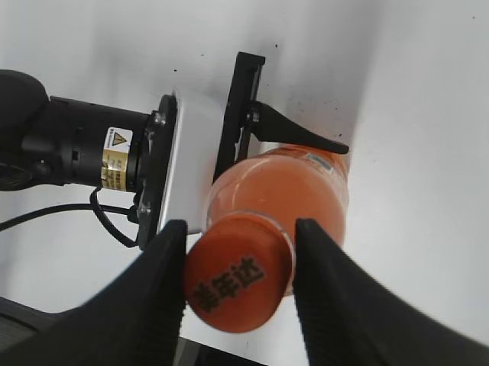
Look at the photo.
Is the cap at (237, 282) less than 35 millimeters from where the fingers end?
Yes.
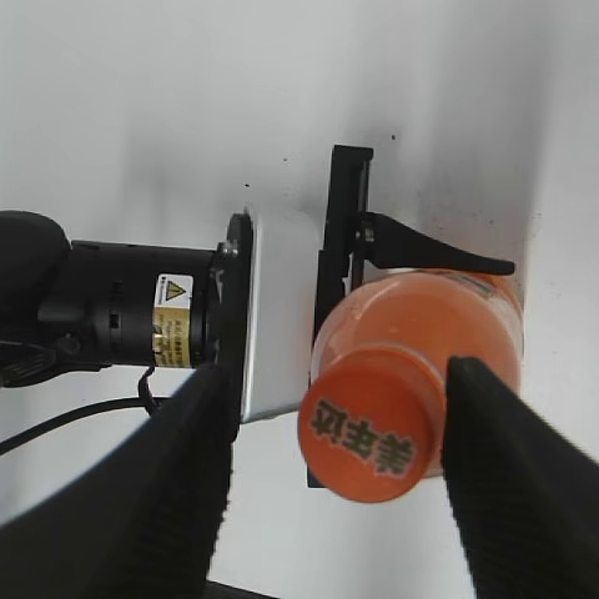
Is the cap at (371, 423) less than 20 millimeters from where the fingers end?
Yes.
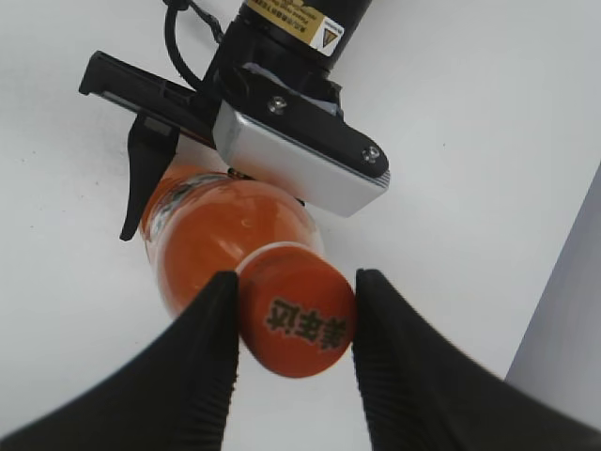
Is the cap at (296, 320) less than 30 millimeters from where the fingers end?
Yes.
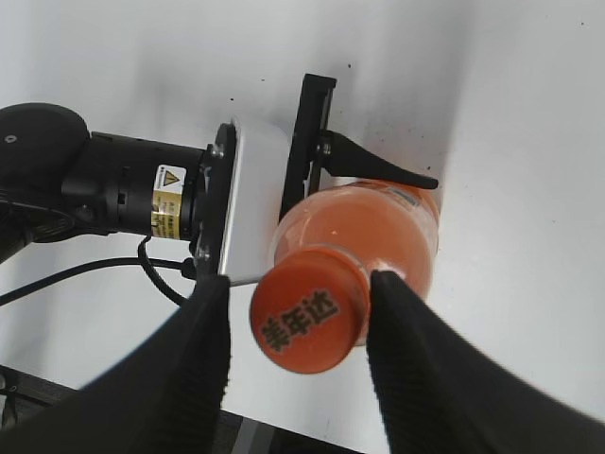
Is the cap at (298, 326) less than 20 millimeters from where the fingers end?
Yes.
